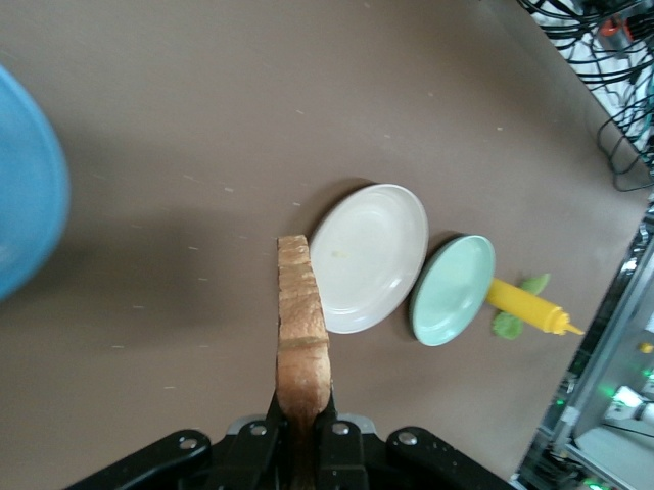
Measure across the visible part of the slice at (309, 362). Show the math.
True span ≈ 1.7 cm
Endpoints: (277, 362), (329, 362)
Span in pixels = 329 − 277 = 52 px
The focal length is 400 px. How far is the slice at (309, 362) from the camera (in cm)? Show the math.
Distance = focal length × true span ÷ span in pixels = 400 × 1.7 ÷ 52 = 13.1 cm
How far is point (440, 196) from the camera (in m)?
0.578
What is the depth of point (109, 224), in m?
0.321
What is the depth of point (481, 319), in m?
0.805
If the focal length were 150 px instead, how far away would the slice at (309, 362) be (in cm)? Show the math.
Distance = focal length × true span ÷ span in pixels = 150 × 1.7 ÷ 52 = 4.9 cm
